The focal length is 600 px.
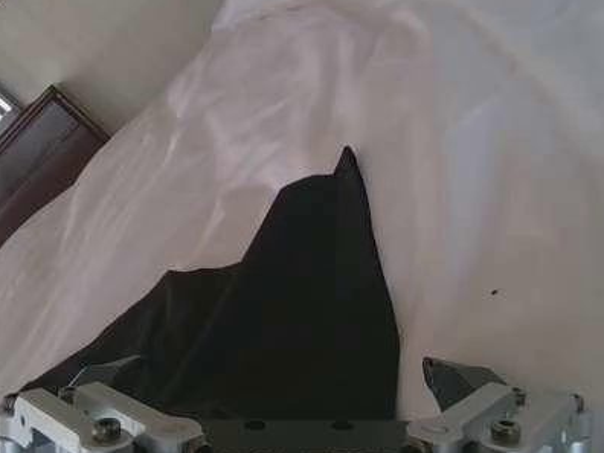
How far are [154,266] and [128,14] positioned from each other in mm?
3160

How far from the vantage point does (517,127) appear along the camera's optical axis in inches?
10.81

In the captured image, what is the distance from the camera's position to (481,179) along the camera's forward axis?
0.270 meters

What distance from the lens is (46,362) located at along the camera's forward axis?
0.516 meters

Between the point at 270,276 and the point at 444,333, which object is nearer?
the point at 444,333

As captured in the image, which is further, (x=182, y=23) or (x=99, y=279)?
(x=182, y=23)

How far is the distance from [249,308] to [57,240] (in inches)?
29.04

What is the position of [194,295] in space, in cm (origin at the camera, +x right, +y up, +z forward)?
(-7.3, -4.7, 40.2)

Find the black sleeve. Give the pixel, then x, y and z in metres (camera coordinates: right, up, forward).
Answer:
(308, 273), at (0.003, -0.025, 0.312)

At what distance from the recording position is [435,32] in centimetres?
38.3

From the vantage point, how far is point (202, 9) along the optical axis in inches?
134.23

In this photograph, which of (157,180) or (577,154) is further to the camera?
(157,180)

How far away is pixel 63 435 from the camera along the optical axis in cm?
12.6

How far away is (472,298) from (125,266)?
0.393 m

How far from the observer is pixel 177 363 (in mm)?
346

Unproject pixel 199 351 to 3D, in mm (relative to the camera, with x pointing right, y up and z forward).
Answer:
(-57, -69, 324)

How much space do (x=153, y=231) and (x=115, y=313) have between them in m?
0.112

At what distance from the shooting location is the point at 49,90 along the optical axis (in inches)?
111.30
